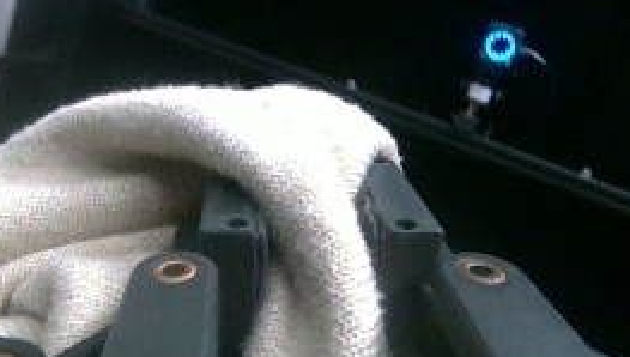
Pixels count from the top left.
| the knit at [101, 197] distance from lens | 10.2 cm. |
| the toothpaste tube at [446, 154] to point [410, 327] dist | No toothpaste tube in view. |
